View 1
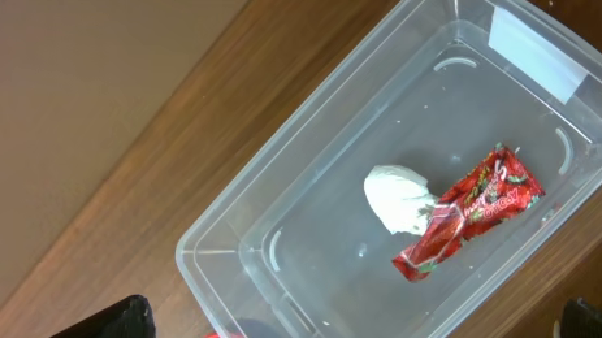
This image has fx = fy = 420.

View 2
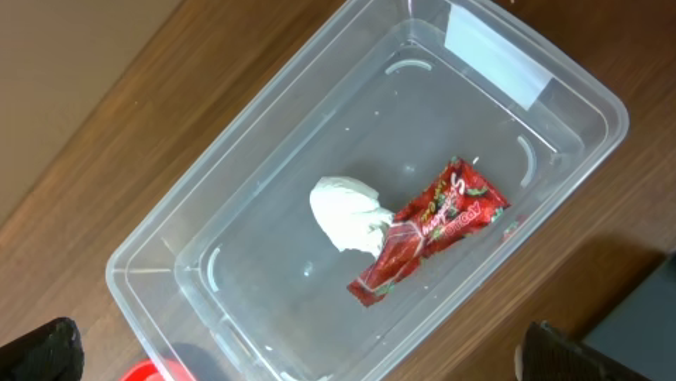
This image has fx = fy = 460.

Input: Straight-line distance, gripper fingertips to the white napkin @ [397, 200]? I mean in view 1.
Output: 25.9 centimeters
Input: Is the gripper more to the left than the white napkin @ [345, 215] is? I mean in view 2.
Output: yes
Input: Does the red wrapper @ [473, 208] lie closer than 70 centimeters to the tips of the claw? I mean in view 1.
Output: yes
